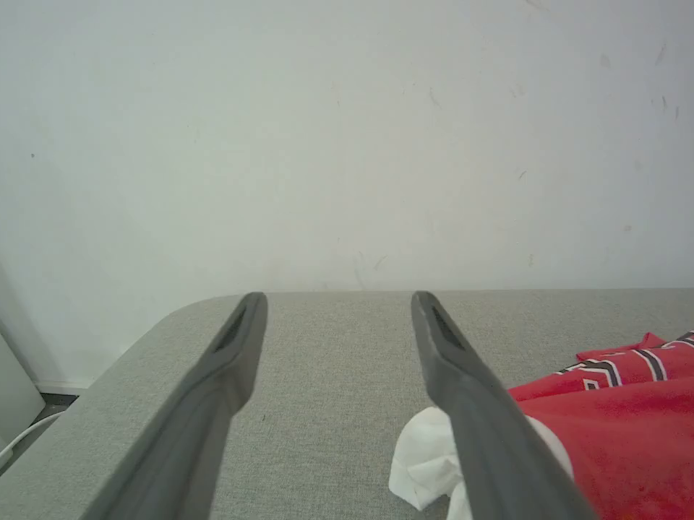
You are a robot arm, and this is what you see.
Question: Which sits closer to the camera, point (40, 495) or point (630, 206), in this frame? Reply in plain English.
Answer: Between point (630, 206) and point (40, 495), the nearer to the camera turns out to be point (40, 495).

Question: Does point (429, 267) appear closer to the camera than point (399, 345) in this picture? Return a boolean.
Answer: false

Question: Can you tell how far point (663, 297) is from the camera? Reply in plain English.
Answer: By my estimate, point (663, 297) is 0.370 m from the camera.

Question: What is the true 3D distance from point (630, 206) to point (663, 297)? Reply in plain English.
Answer: Point (630, 206) and point (663, 297) sit about 0.172 m from each other.

Question: What's farther from the viewpoint: point (69, 468) or point (553, 89)? Reply in plain English.
Answer: From the camera's viewpoint, the farther of point (69, 468) and point (553, 89) is point (553, 89).

